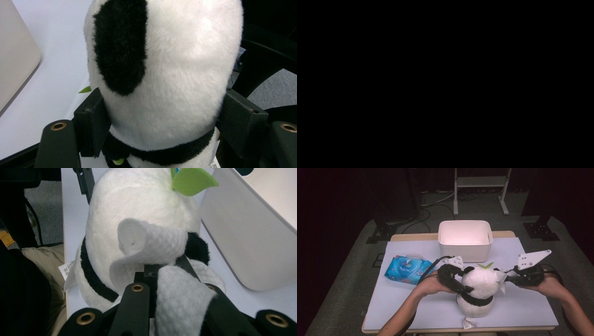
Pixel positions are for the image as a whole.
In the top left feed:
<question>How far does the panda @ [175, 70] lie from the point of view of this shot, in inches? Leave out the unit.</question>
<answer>2.4</answer>
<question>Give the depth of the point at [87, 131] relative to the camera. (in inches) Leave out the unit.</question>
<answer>2.9</answer>
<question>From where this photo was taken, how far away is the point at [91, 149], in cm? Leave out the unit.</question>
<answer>7.6</answer>
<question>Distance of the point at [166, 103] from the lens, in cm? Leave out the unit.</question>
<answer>6.6</answer>
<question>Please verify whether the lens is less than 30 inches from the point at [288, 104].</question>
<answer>no</answer>
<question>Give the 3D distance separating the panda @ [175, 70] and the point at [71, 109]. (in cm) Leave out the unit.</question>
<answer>22.6</answer>
